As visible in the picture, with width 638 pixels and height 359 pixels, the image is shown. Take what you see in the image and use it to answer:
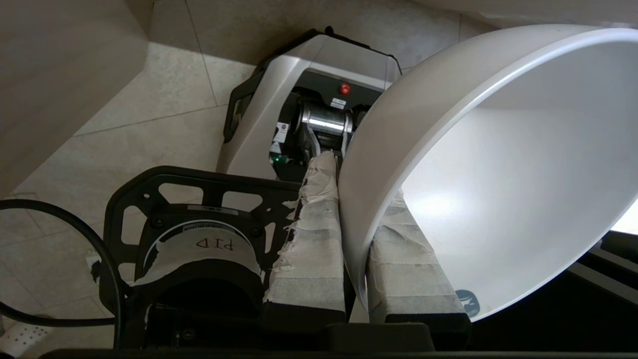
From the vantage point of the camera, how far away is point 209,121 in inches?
42.77

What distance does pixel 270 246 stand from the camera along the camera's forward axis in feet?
0.994

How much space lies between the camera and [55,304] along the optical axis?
1.333m

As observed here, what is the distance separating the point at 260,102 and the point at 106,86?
0.357 m

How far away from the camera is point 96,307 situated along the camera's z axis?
4.503 ft

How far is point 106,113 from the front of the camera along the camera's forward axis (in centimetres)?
99.6

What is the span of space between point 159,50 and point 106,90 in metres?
0.393

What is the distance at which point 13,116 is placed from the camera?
0.336m

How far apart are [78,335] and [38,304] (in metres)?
0.208

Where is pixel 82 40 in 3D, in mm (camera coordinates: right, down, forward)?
(-342, -208, 462)

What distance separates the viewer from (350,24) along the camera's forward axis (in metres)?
1.042

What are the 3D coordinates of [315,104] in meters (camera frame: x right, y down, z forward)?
(-0.010, -0.236, 0.951)

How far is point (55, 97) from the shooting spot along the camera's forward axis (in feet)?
1.376

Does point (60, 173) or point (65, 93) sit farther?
point (60, 173)

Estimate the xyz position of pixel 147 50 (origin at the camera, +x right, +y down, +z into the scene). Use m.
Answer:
(-0.501, -0.393, 0.938)

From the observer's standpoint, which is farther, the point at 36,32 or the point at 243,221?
the point at 36,32

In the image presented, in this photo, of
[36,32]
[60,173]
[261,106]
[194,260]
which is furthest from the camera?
[60,173]

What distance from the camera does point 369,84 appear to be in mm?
902

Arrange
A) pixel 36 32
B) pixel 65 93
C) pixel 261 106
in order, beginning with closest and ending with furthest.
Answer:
pixel 36 32, pixel 65 93, pixel 261 106

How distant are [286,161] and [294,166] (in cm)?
3.2

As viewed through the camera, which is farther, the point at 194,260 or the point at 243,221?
the point at 243,221

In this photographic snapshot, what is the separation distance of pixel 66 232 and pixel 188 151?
1.811 ft

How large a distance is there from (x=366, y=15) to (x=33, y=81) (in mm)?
935
